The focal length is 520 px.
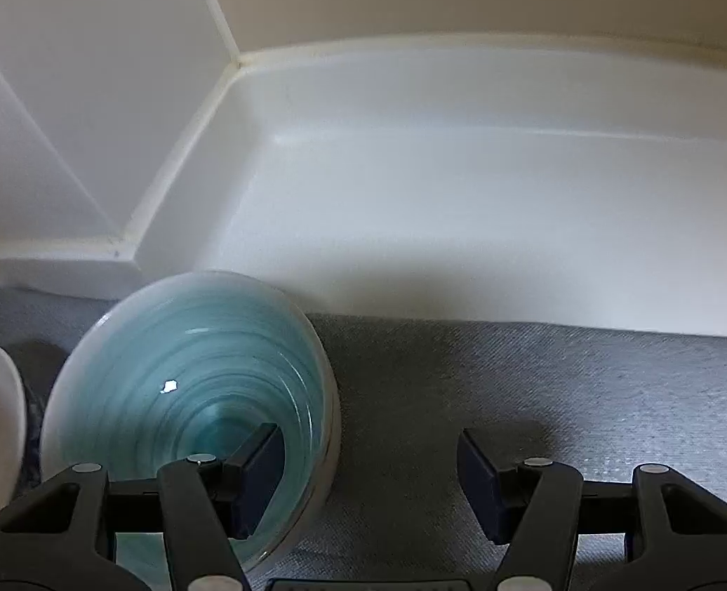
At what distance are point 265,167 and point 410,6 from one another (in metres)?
0.128

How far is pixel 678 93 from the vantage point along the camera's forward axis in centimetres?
22.7

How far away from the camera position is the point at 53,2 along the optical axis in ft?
0.517

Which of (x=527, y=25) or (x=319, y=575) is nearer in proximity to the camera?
(x=319, y=575)

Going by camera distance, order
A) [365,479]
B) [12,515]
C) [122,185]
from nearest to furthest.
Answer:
[12,515] < [365,479] < [122,185]

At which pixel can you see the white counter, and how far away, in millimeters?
(516, 215), 242 millimeters

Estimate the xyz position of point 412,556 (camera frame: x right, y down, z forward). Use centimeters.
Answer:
(1.7, 9.2, 16.6)

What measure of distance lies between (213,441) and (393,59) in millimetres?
212

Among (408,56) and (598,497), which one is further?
(408,56)

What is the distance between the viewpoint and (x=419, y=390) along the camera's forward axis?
0.655ft

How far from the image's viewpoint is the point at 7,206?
0.700 ft

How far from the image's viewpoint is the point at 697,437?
16.1cm

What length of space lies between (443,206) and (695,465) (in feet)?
0.547

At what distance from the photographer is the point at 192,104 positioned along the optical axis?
0.840ft

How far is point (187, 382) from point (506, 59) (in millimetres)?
218

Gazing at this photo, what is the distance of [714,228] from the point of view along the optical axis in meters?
0.212

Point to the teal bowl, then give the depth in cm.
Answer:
(187, 384), 17.4 cm

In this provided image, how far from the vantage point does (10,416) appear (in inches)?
6.76

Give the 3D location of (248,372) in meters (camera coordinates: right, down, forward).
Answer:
(-0.040, 0.026, 0.176)
